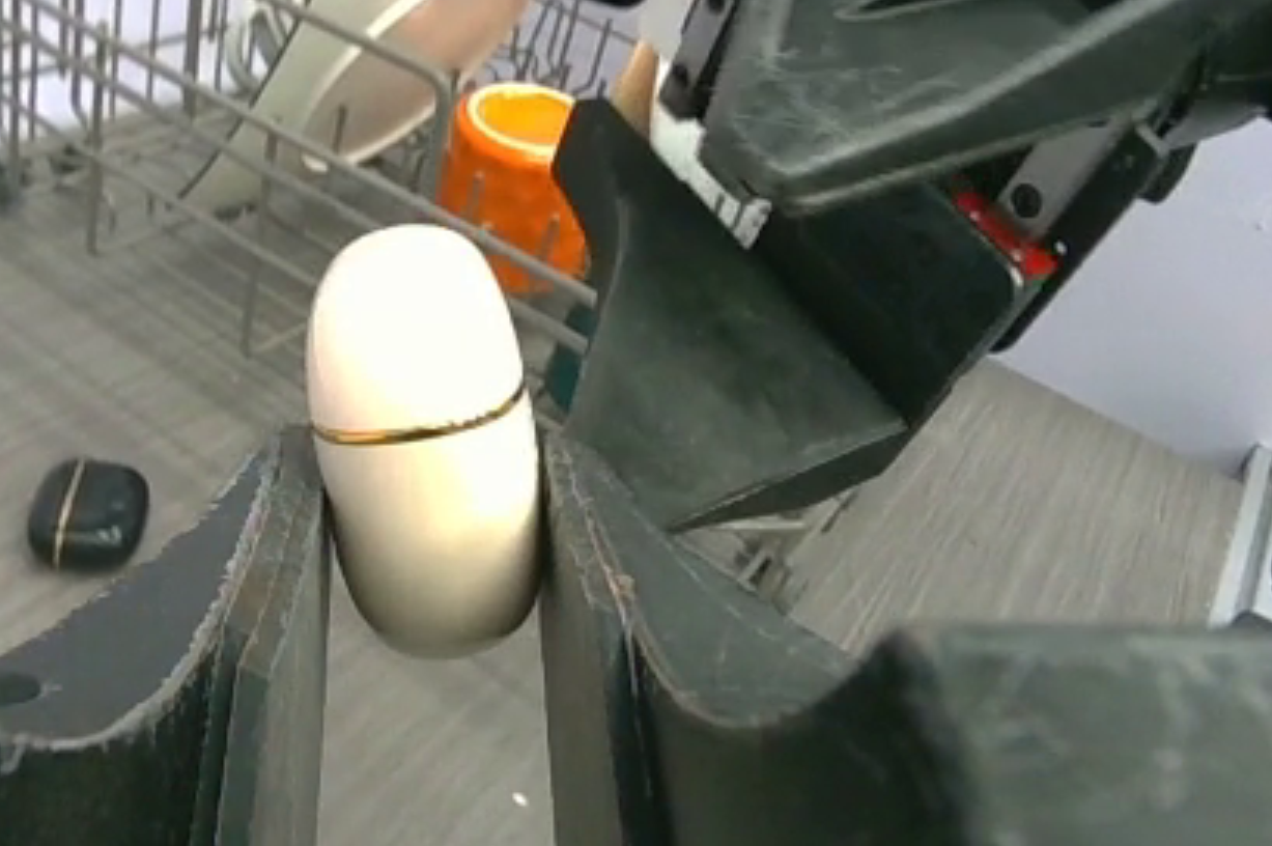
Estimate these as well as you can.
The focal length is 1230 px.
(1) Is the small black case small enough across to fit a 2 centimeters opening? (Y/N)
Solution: N
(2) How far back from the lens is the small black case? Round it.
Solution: The camera is 48 centimeters from the small black case.
